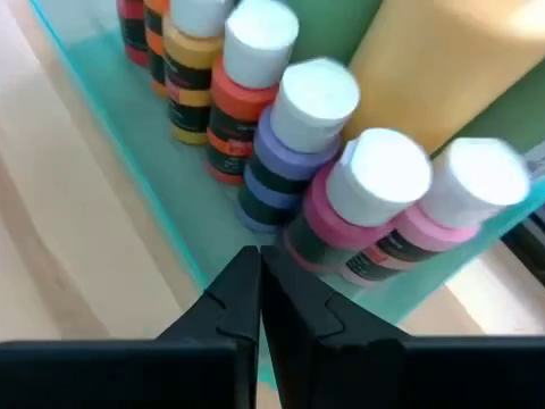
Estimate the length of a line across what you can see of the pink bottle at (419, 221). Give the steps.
Real span ≈ 8.2 cm
Opposite edges: (345, 277), (513, 151)
Span in the image = sqrt((513 - 345)^2 + (277 - 151)^2) = 210 px
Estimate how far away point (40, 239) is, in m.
0.188
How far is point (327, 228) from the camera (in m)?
0.131
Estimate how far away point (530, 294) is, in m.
0.211
